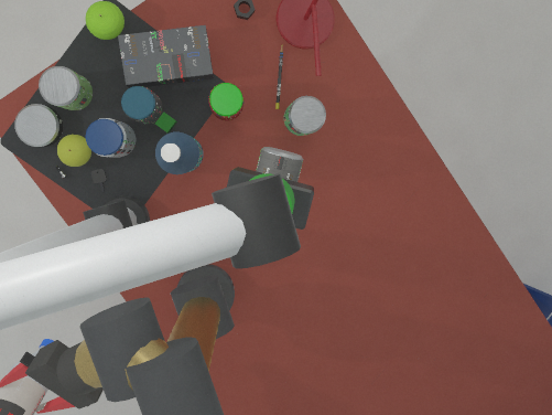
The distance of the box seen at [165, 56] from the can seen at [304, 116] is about 29.8cm.
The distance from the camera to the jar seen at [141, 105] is 107.3cm.
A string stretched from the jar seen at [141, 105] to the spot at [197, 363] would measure 55.5cm.
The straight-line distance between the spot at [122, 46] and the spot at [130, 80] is 6.5cm.
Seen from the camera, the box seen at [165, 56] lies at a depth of 112.6cm.
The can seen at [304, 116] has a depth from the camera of 111.0cm.
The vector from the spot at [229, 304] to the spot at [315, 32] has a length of 57.5cm.
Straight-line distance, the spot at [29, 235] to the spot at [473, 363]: 144.9cm.
